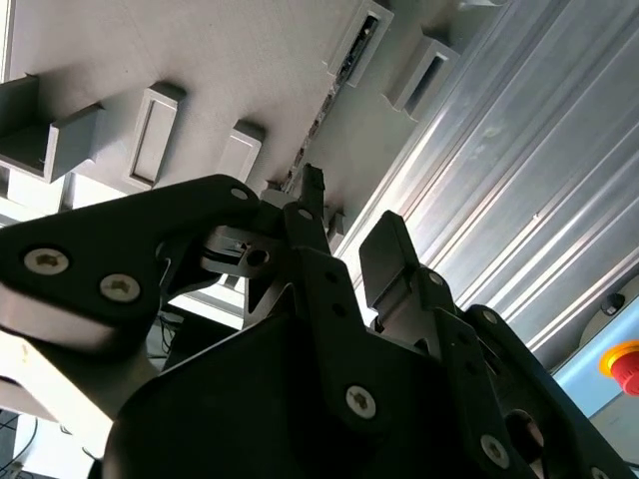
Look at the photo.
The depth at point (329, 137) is 22.6 cm.
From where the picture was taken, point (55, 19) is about 19.5 cm away.
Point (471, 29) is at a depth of 19.8 cm.
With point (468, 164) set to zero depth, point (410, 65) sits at -4.4 cm.
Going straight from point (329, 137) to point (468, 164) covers 8.6 cm.
